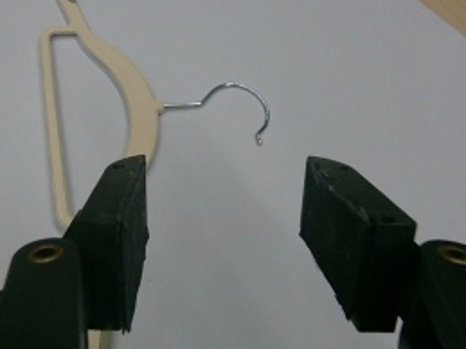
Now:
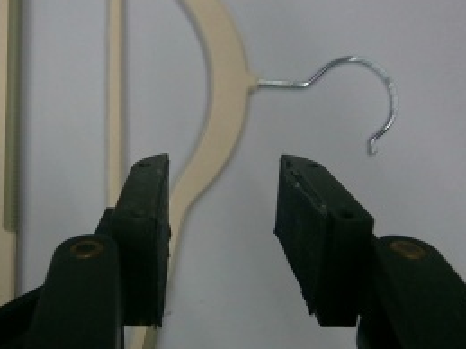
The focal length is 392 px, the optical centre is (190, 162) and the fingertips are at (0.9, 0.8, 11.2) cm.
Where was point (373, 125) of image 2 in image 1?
[256, 125]
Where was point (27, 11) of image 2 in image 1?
out of view
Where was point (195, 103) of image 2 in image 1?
[118, 126]
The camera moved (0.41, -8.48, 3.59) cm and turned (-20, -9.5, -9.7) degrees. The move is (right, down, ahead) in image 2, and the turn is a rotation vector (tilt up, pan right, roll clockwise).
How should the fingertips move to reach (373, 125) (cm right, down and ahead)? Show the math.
Match in image 1: (256, 125)
Lens distortion: small
With the camera's turn undone = (256, 125) rotated by (20, 9.5, 9.7) degrees = (355, -9)
Shift in y = -9 - 125 = -134 px
Pixels from centre = -9 - 162 = -171 px
Depth = (focal length · move down - pixels from centre · move ahead) / shift = (392 · (-8.48) - (-171) · 3.59) / (-134) = (-3324.16 - (-613.89)) / (-134) = -2710.27 / (-134) = 20.2 cm
Right of the camera = (x - centre x) · depth / focal length = (373 - 190) · 20.2 / 392 = 9.4 cm
Down from the camera = (y - centre y) · depth / focal length = (125 - 162) · 20.2 / 392 = -1.9 cm
Offset = (right, down, depth) - fingertips = (9.4, -1.9, 20.2) - (0.9, 0.8, 11.2) = (8.5, -2.7, 9.0) cm
If I closed now, would that point be between the fingertips? no
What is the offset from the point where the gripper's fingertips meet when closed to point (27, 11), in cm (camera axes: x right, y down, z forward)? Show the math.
Match in image 1: out of view, so can't triangulate
Estimated depth ≈ 20.2 cm
Right of the camera ≈ -8.5 cm
Down from the camera ≈ -7.9 cm
Offset = (right, down, depth) - fingertips = (-8.5, -7.9, 20.2) - (0.9, 0.8, 11.2) = (-9.4, -8.7, 9.0) cm
If I closed now, would that point be between the fingertips? no
